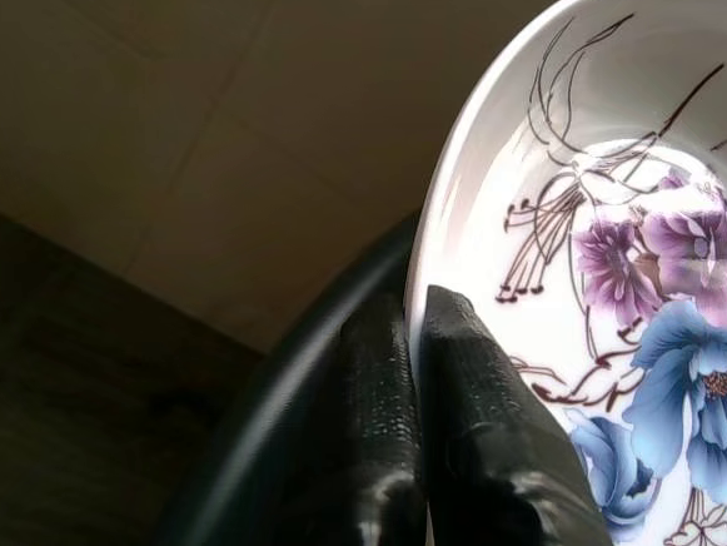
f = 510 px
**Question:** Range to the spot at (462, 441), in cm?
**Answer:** 6.2 centimeters.

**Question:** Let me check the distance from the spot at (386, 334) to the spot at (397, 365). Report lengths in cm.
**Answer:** 0.6 centimeters.

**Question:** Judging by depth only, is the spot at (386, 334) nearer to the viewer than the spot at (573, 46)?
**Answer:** Yep.

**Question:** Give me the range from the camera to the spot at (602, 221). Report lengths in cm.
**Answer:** 13.8 centimeters.

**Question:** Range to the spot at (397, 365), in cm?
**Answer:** 6.8 centimeters.

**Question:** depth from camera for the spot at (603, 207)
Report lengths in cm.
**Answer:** 13.8 centimeters.

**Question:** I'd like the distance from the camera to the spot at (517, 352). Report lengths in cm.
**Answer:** 12.1 centimeters.

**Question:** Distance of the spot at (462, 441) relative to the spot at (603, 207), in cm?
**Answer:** 10.1 centimeters.

